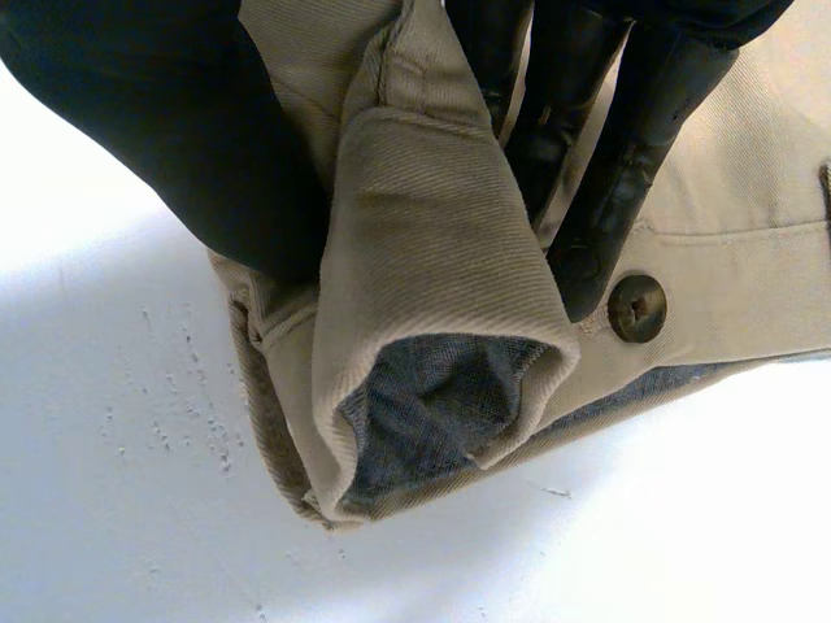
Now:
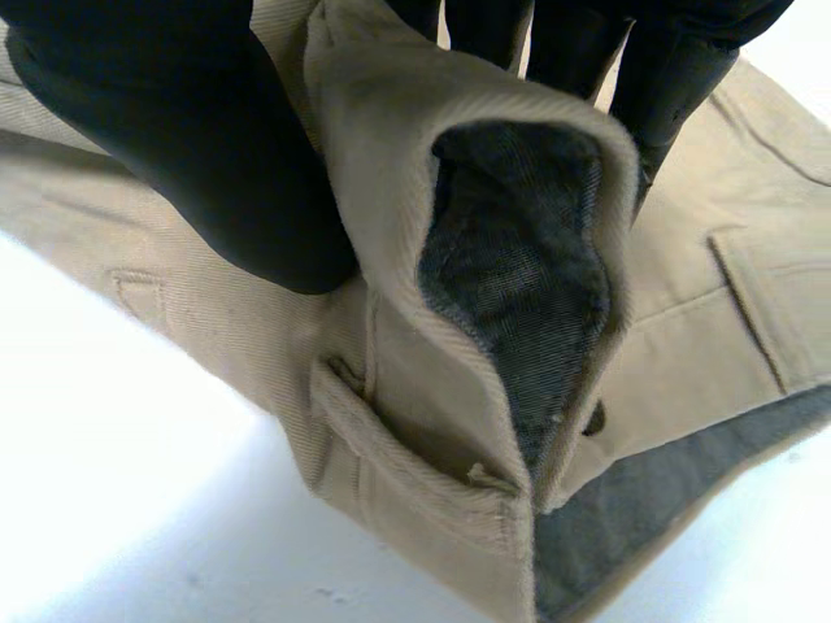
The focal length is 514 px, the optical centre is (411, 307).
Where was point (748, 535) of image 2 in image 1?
[756, 411]
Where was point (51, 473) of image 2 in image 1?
[115, 163]
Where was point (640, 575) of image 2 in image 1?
[649, 414]
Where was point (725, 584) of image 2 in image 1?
[721, 443]
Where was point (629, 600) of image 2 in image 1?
[632, 431]
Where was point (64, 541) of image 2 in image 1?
[123, 230]
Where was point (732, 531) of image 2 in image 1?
[743, 403]
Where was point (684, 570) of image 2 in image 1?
[690, 422]
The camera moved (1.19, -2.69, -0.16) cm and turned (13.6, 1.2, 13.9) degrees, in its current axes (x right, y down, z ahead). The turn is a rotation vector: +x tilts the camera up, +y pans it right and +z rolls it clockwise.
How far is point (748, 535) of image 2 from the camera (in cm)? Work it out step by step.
Match in image 1: (756, 411)
Lens distortion: small
With the camera's turn undone = (756, 411) rotated by (-13.6, -1.2, -13.9) degrees = (791, 451)
Parallax in y = 451 - 535 = -84 px
Pixels from centre = 451 - 307 = 144 px
Depth = (focal length * move down - pixels from centre * move ahead) / parallax = (514 * (-2.69) - 144 * (-0.16)) / (-84) = (-1382.66 - (-23.04)) / (-84) = -1359.62 / (-84) = 16.2 cm
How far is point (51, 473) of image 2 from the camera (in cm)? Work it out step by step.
Match in image 1: (115, 163)
Lens distortion: small
With the camera's turn undone = (115, 163) rotated by (-13.6, -1.2, -13.9) degrees = (96, 361)
Parallax in y = 361 - 473 = -112 px
Pixels from centre = 361 - 307 = 54 px
Depth = (focal length * move down - pixels from centre * move ahead) / parallax = (514 * (-2.69) - 54 * (-0.16)) / (-112) = (-1382.66 - (-8.64)) / (-112) = -1374.02 / (-112) = 12.3 cm
